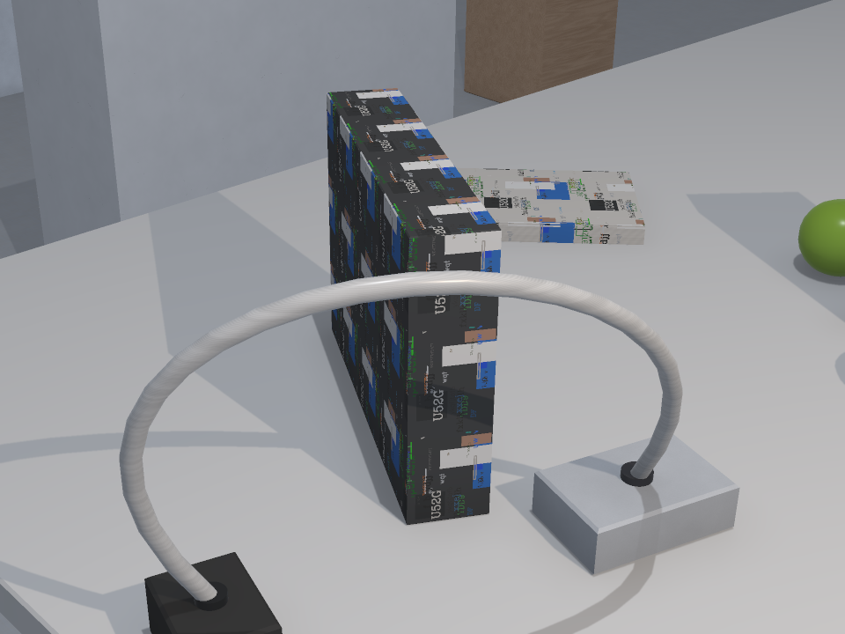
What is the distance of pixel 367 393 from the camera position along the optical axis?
0.892 m

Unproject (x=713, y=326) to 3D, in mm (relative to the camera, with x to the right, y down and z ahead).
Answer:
(235, 7, 1040)

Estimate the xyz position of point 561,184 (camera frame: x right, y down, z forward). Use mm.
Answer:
(136, -129, 1259)

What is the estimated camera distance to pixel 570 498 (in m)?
0.771

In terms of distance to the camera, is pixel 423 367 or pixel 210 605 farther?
pixel 423 367

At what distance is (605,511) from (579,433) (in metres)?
0.140

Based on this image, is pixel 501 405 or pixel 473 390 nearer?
pixel 473 390

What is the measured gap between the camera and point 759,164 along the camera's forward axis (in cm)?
136.6

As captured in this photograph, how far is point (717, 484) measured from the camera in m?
0.786

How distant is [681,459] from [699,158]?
0.641 m

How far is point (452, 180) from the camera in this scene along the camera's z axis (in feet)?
2.572

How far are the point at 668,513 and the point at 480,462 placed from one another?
0.384 ft

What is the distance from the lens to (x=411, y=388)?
75.5cm

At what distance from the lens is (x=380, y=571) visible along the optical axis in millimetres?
760

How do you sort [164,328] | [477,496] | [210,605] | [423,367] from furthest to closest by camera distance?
[164,328] → [477,496] → [423,367] → [210,605]

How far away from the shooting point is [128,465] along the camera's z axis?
59.5 centimetres

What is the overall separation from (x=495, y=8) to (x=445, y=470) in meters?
3.213

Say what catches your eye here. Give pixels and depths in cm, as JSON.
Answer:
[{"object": "box", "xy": [421, 341], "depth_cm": 74.1}]
